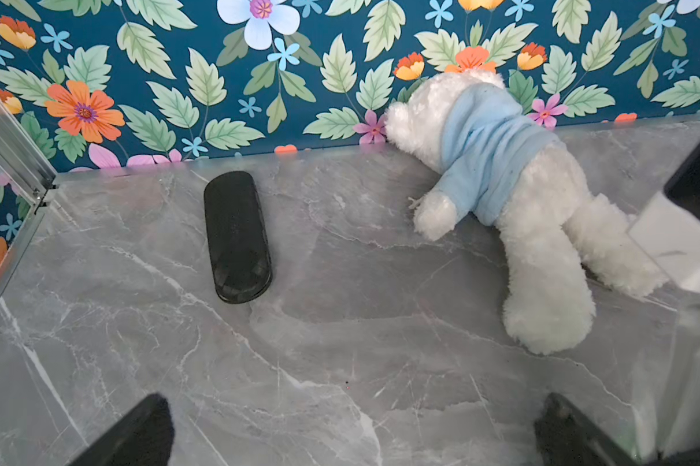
The span of the black oval case from edge to edge is 61 mm.
distance from the blue shirt at column 502, row 179 to the black oval case at column 238, row 238 is roughly 271 mm
From the viewpoint of this photo, the blue shirt is 370 mm away.
